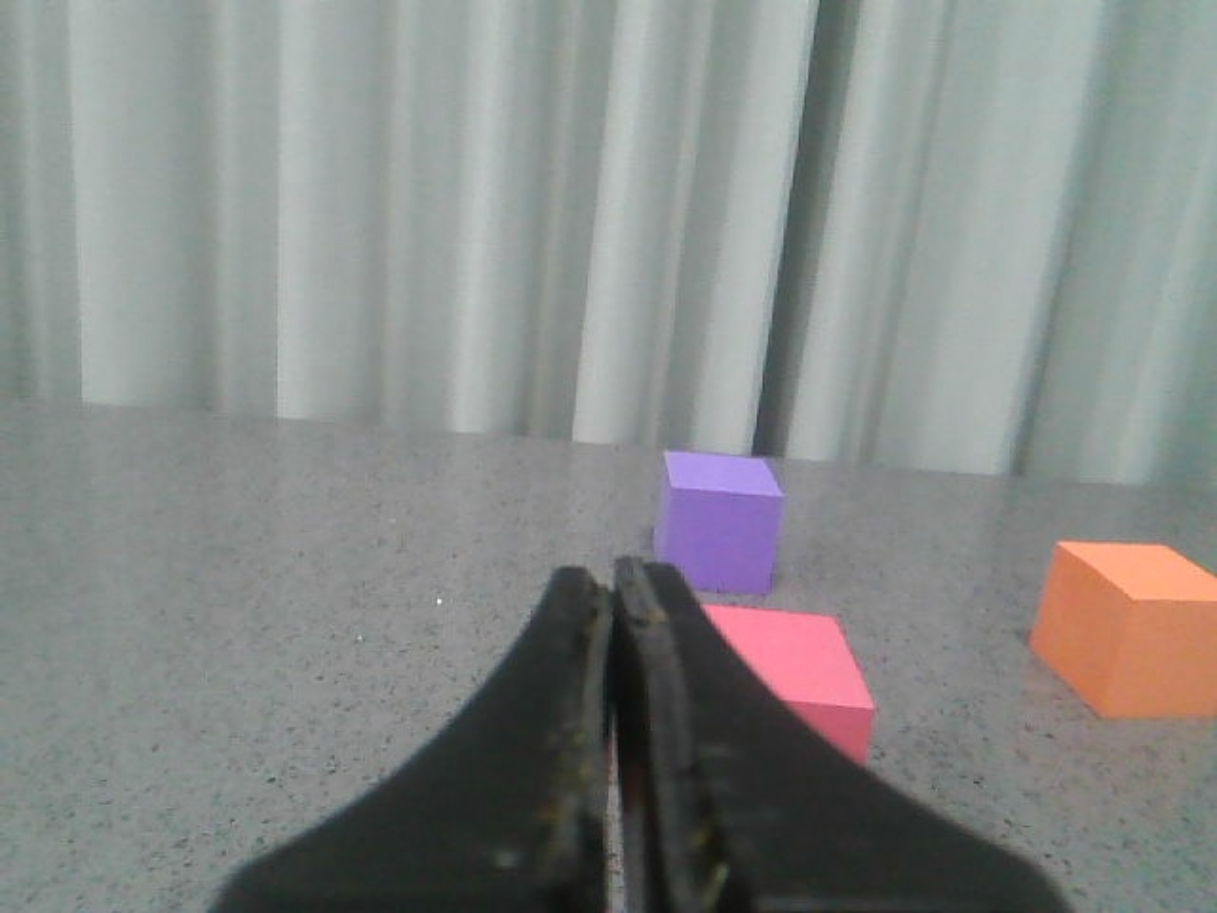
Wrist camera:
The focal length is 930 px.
For someone standing in front of the camera and facing it, is the orange cube at pixel 1126,626 to their right or left? Format: JSON
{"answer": "left"}

Which side of the orange cube at pixel 1126,626 needs a block so the purple cube at pixel 719,505 can't slide sideways into it, right or left, from the camera's view? Format: JSON
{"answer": "left"}

